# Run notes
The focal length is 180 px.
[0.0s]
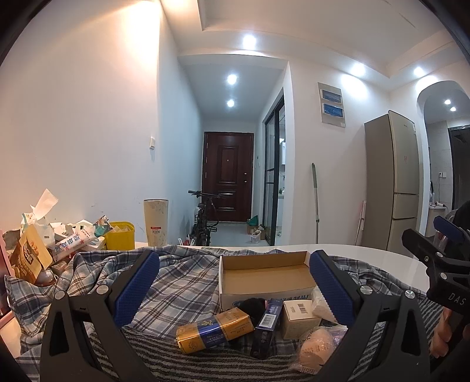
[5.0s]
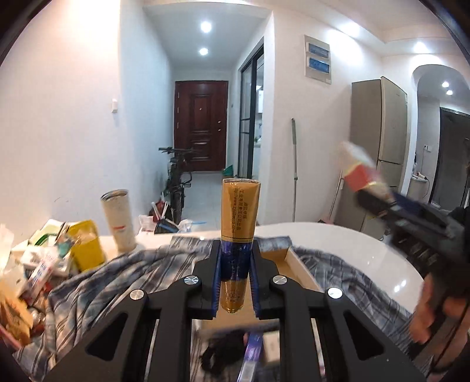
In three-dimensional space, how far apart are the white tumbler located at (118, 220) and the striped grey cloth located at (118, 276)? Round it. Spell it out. sixteen centimetres
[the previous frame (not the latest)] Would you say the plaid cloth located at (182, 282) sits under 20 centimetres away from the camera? no
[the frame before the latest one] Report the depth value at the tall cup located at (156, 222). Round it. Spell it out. fifty-one centimetres
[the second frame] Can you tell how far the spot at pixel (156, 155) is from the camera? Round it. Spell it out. two hundred thirty-four centimetres
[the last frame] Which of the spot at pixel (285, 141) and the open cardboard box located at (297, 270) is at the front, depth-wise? the open cardboard box located at (297, 270)
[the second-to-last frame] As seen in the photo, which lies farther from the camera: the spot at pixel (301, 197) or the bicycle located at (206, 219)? the bicycle located at (206, 219)
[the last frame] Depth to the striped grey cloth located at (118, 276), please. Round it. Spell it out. thirty centimetres
